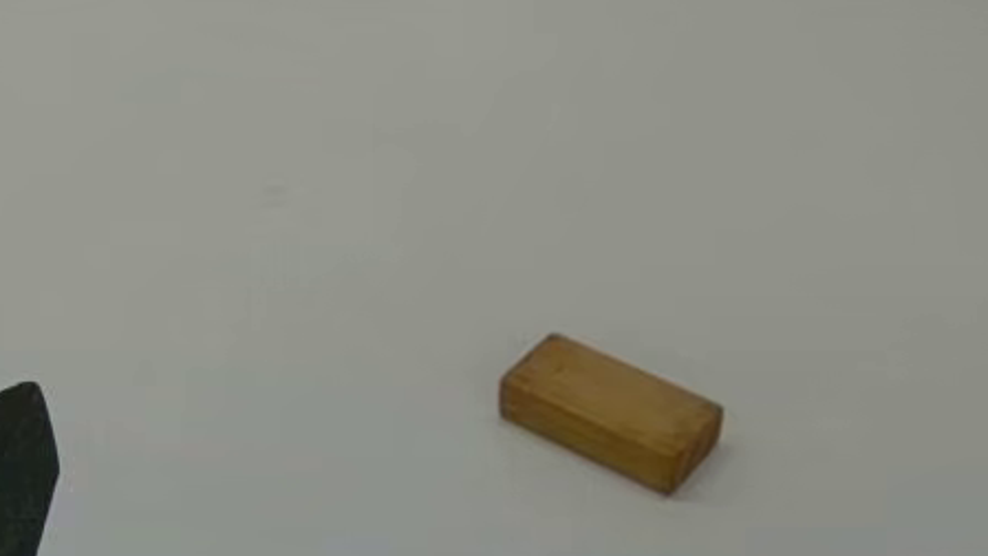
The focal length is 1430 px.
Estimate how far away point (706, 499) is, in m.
0.398
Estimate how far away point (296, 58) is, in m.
0.584
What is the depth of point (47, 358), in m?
0.443
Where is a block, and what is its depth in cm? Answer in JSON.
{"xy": [596, 404], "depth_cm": 40.3}
